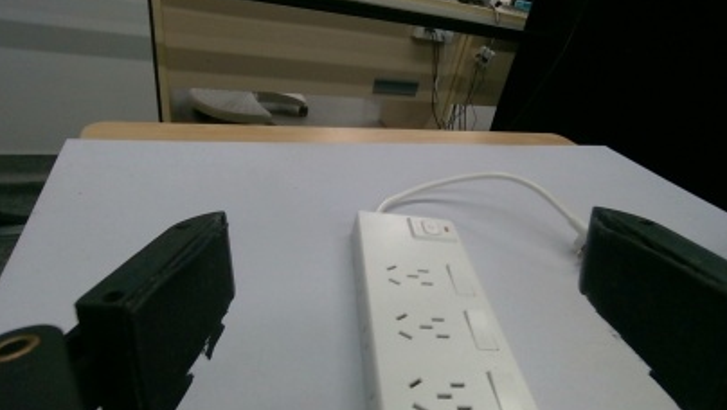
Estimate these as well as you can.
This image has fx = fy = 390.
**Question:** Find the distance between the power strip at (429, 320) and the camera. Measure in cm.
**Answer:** It's about 24.0 cm away.

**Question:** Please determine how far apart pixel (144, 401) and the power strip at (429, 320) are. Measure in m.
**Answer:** roughly 0.197 m

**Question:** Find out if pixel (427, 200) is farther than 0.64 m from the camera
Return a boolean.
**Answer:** False

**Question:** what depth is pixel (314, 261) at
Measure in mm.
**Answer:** Roughly 301 mm.

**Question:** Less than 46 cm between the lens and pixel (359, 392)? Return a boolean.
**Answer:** True

